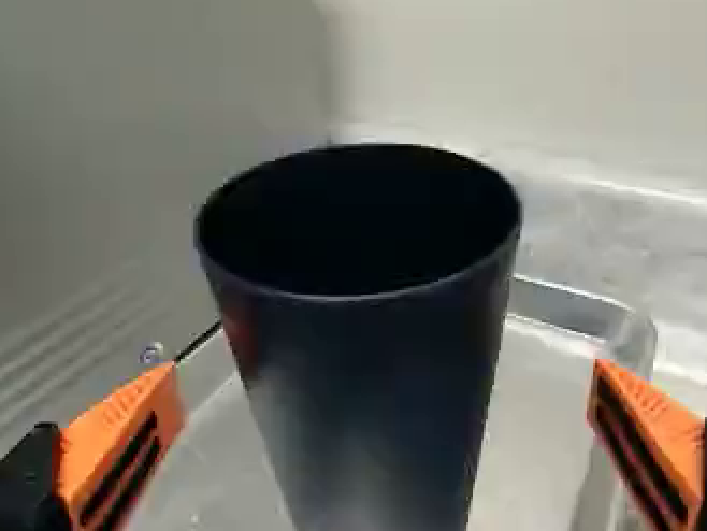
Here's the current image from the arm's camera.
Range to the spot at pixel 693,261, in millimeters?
310 millimeters.
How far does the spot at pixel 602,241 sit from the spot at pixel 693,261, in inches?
2.1 inches.
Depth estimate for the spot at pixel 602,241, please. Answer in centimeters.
33.5 centimeters.
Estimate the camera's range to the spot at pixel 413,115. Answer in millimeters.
395 millimeters.
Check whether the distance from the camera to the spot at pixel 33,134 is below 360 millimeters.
Yes.
